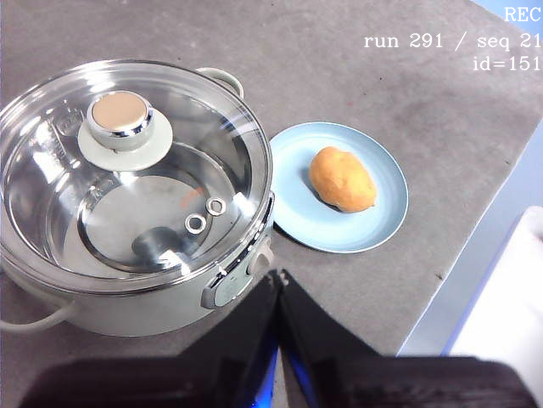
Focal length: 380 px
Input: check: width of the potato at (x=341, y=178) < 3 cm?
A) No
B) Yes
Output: A) No
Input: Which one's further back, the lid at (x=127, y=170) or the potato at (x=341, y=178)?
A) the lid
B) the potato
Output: B) the potato
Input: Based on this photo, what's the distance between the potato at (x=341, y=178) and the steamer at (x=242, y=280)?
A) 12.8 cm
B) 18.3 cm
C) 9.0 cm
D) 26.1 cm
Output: B) 18.3 cm
